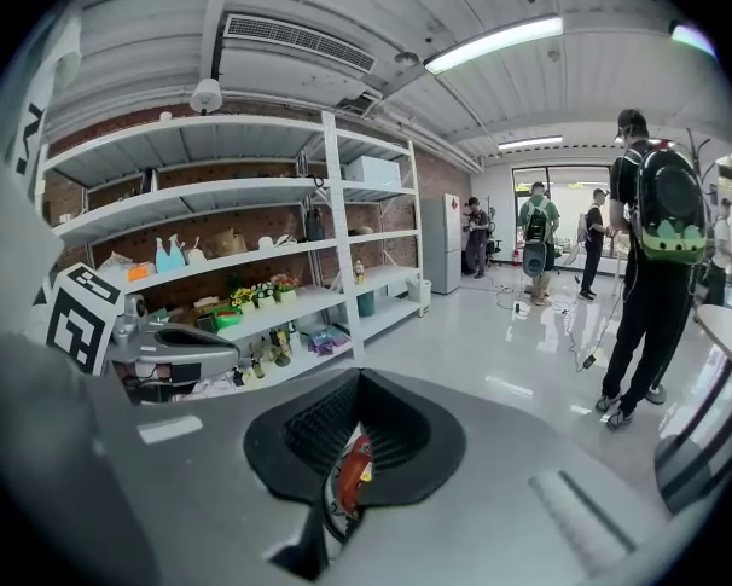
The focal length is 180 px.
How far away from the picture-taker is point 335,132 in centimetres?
102.7

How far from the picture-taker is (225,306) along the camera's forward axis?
1.134 meters

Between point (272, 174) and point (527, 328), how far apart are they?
2.922 meters

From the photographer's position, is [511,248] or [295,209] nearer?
[295,209]

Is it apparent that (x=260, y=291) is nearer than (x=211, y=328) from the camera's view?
No

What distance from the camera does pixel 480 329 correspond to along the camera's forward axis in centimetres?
169.8

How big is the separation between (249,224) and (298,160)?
2.485 ft

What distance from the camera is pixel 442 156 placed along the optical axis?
293.7 centimetres

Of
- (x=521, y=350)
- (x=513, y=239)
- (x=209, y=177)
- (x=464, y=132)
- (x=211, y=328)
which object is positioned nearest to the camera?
(x=211, y=328)

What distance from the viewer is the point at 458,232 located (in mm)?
2576

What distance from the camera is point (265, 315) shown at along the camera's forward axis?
1.094 m

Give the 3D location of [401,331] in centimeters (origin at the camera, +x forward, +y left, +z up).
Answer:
(188.4, -37.3, -40.7)

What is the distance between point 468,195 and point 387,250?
3391 millimetres

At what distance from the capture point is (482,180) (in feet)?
12.719

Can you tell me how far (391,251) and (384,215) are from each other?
1.701 ft

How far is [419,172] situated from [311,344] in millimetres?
3070

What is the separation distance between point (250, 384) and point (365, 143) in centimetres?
205.6

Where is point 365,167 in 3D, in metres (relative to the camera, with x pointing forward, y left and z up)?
(1.312, 0.002, 1.025)

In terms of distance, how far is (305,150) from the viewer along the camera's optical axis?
4.135ft

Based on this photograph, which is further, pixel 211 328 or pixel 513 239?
pixel 513 239

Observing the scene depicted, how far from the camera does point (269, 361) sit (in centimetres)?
126.6

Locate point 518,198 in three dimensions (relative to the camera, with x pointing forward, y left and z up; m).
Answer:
(3.461, -3.814, 2.305)

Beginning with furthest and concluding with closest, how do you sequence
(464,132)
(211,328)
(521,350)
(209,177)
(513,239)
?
(513,239), (464,132), (521,350), (209,177), (211,328)
